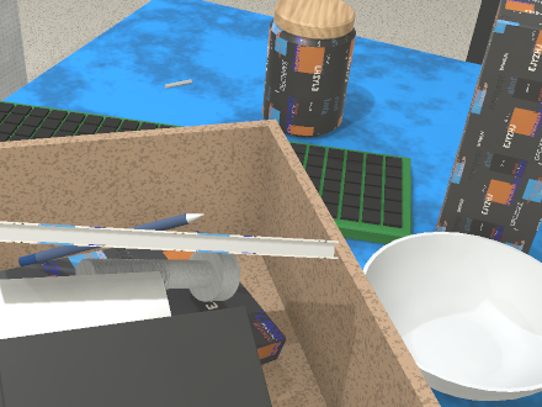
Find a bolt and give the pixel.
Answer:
[192, 274]

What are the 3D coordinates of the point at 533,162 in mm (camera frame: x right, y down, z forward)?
(195, -30, 567)

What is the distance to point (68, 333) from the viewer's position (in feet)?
1.089

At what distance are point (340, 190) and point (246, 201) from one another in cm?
12.2

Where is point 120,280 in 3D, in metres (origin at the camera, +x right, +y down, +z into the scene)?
(-0.082, 0.042, 0.403)

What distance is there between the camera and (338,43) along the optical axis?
2.424 ft

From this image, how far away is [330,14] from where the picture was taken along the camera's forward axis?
0.747 m

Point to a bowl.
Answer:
[479, 315]

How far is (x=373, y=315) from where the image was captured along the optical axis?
0.417 meters

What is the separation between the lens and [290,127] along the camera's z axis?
2.582ft

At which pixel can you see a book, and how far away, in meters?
[154,239], 0.377 meters

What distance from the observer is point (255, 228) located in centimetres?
63.1

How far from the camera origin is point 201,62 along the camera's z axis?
92.1cm

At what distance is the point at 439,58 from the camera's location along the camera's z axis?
0.982 metres
